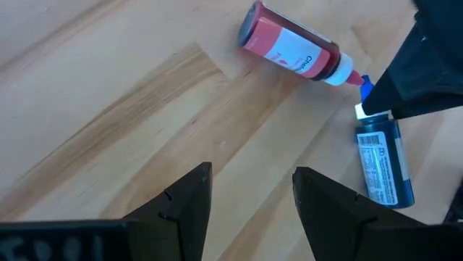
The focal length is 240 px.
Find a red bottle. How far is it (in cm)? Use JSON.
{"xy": [296, 53], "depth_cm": 17.7}
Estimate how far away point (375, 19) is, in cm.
25.3
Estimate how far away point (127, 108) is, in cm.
15.8
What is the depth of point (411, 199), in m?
0.202
